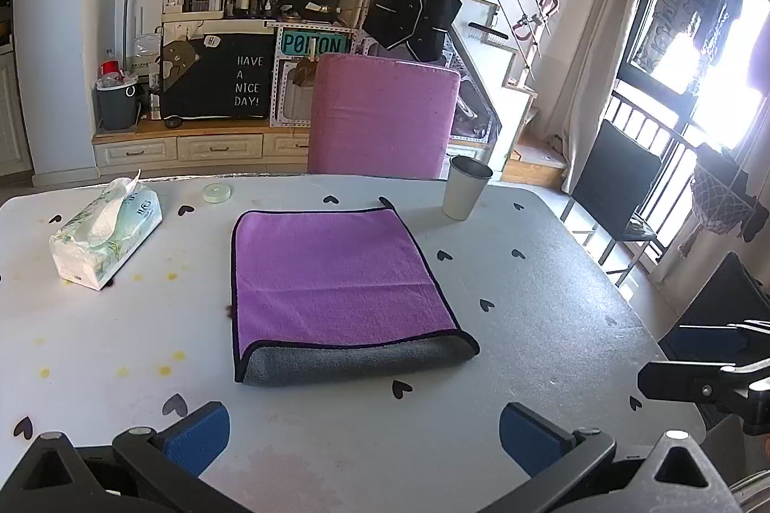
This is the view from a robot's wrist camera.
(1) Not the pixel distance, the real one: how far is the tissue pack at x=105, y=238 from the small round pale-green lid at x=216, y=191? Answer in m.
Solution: approximately 0.238 meters
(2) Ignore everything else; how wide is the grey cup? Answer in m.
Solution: approximately 0.067 meters
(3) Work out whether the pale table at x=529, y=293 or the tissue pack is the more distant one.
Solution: the pale table
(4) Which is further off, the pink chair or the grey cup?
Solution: the pink chair
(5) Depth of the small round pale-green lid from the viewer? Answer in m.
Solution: approximately 0.650 meters
